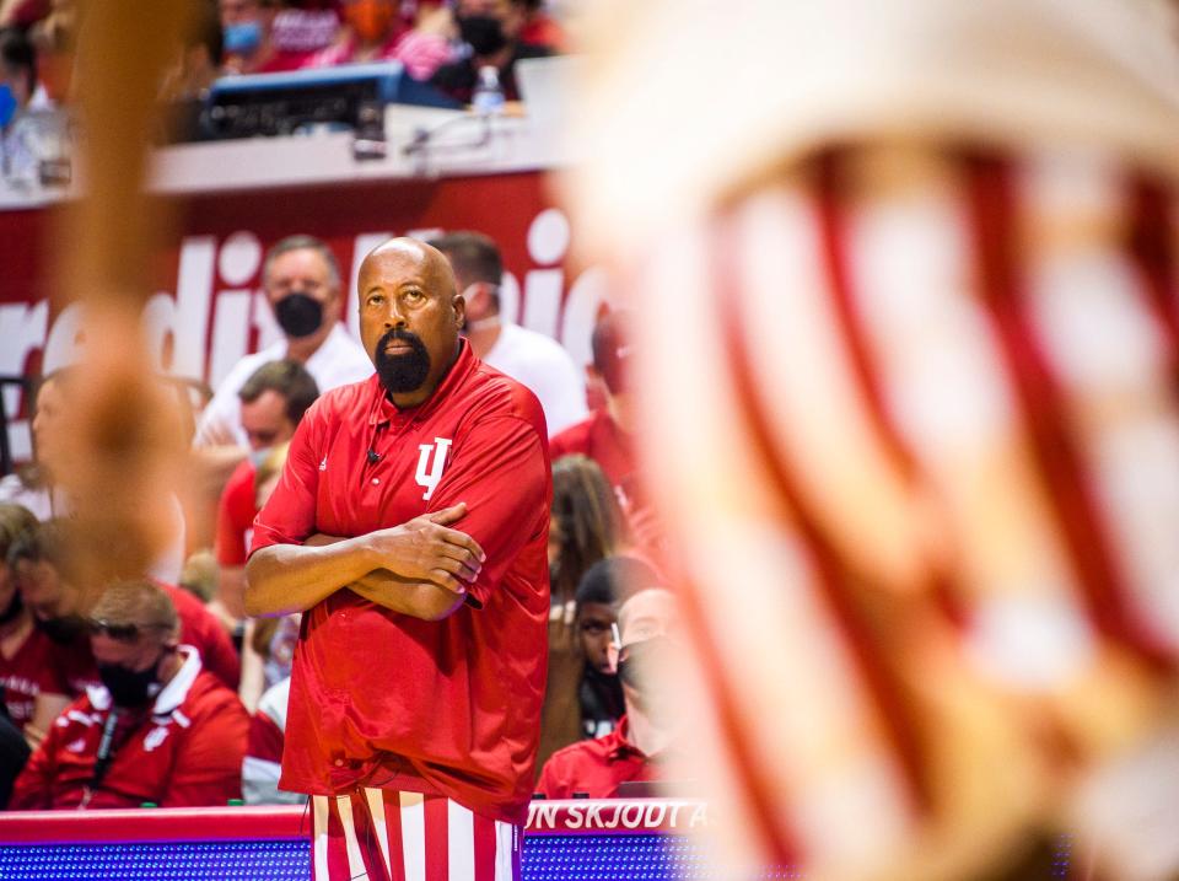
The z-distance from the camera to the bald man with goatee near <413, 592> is 16 feet.
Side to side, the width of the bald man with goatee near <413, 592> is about 2 feet.
